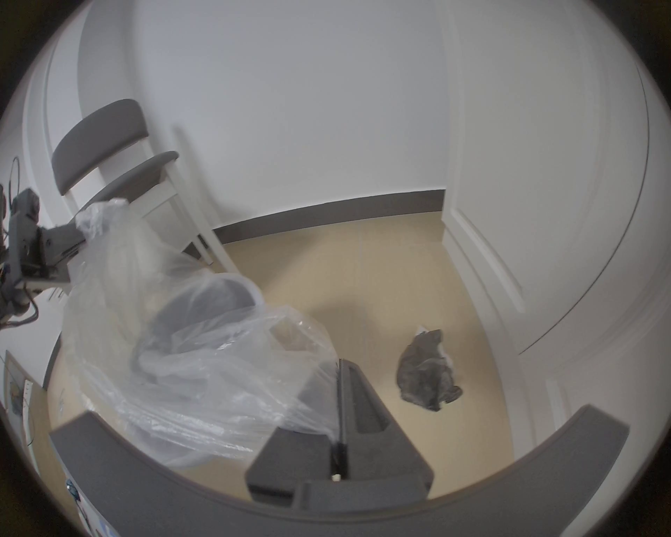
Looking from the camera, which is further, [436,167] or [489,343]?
[436,167]

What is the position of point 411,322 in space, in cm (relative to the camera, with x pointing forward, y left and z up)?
(36.9, -17.0, -11.9)

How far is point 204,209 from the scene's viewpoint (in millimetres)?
708

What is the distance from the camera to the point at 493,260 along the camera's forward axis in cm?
25.4

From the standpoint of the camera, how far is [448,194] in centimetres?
39.8

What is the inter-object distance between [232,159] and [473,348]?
0.919 metres

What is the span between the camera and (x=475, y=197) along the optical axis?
0.281 m

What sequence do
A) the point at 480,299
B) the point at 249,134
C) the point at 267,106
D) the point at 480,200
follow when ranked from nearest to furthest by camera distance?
1. the point at 480,200
2. the point at 480,299
3. the point at 267,106
4. the point at 249,134

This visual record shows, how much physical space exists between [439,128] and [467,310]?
0.564 m

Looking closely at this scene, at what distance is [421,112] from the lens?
420mm

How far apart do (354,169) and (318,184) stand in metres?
0.141

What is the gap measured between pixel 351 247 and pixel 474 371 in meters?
0.484

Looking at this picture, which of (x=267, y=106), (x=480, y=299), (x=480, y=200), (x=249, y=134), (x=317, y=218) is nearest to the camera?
(x=480, y=200)

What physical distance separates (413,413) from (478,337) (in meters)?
0.207

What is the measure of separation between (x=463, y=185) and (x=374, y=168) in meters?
0.335

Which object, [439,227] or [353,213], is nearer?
[439,227]

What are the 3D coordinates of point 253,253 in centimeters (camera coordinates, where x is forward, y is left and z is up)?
(71.0, 33.5, 6.3)

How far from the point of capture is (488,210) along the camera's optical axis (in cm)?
25.0

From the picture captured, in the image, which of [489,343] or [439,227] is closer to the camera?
[489,343]

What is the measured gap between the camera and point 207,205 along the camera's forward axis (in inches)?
27.35

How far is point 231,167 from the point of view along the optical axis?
1.907ft

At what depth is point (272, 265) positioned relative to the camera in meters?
0.623

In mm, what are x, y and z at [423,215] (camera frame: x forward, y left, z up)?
(664, -358, 211)
